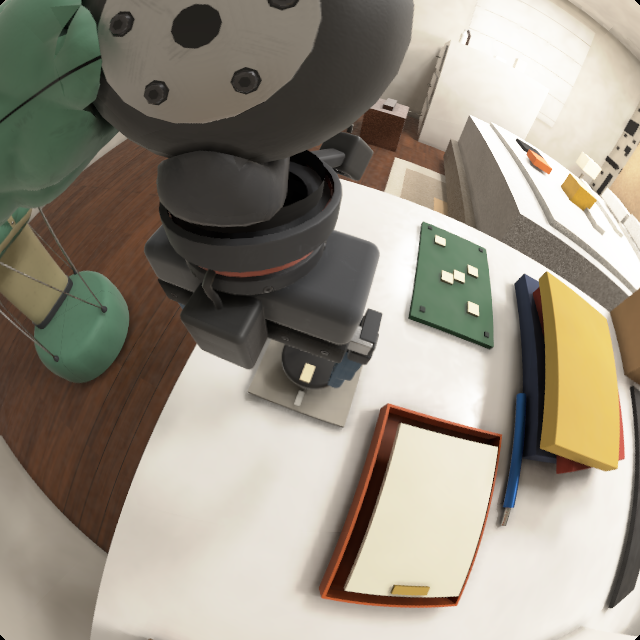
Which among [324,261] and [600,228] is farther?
[600,228]

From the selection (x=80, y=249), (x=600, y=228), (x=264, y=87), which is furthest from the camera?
(x=80, y=249)

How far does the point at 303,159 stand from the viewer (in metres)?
0.10

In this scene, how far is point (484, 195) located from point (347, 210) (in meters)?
1.27

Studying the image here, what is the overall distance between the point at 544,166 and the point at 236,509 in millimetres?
2101

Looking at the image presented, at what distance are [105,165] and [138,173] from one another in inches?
28.31

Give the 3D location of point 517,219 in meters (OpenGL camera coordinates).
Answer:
(0.804, 0.409, -0.843)

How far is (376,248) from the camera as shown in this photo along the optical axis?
121 mm

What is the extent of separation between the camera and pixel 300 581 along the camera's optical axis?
0.18 meters

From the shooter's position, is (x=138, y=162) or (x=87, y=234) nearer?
(x=87, y=234)

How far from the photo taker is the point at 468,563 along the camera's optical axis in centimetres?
17.0

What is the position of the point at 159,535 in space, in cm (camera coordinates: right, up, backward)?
(-17.2, -23.1, -18.8)

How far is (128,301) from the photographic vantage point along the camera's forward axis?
113.1 centimetres

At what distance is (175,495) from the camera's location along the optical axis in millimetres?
216

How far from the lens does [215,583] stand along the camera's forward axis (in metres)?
0.17

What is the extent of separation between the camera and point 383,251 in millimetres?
414

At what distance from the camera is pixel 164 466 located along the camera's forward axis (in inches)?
9.03

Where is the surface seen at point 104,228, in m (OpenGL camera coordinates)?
(-1.485, 0.631, -1.374)

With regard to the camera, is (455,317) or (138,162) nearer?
(455,317)

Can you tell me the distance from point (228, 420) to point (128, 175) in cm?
253.9

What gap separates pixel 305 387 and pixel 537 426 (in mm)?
309

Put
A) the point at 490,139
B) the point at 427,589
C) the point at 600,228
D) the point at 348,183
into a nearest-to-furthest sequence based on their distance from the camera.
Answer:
1. the point at 427,589
2. the point at 348,183
3. the point at 600,228
4. the point at 490,139

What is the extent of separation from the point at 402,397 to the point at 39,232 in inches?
111.94
